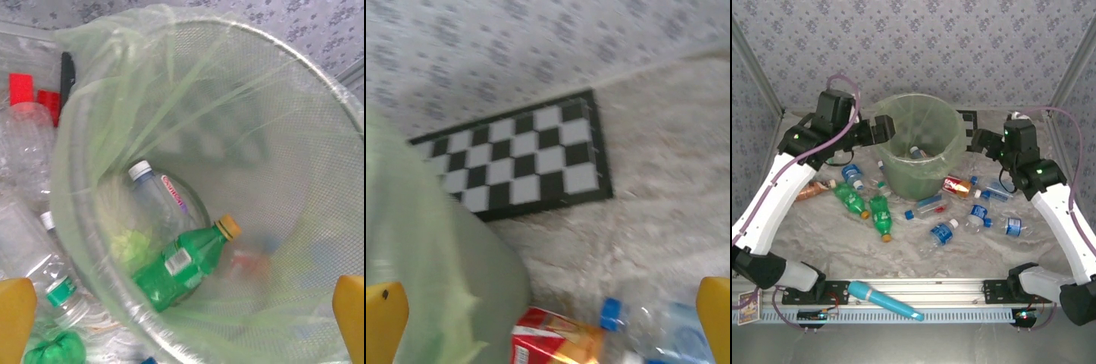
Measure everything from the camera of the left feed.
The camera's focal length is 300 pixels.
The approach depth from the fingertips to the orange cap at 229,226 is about 244 millimeters.
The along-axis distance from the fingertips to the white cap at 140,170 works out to 321 millimeters.
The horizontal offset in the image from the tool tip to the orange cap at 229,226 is 59 millimeters right.
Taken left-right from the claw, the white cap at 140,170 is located 61 millimeters left.
